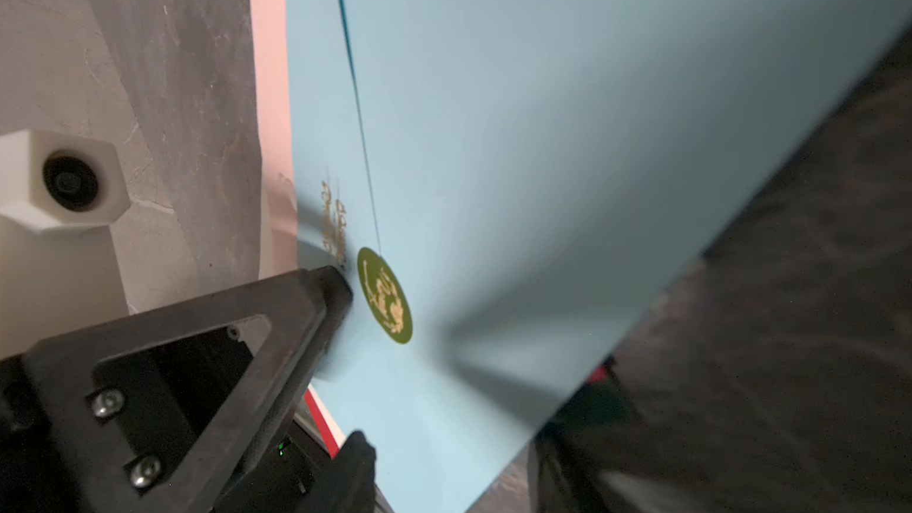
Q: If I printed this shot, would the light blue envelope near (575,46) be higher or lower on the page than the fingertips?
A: higher
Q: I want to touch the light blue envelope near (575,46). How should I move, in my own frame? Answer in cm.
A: right: 1.6 cm, then up: 8.4 cm, then back: 0.3 cm
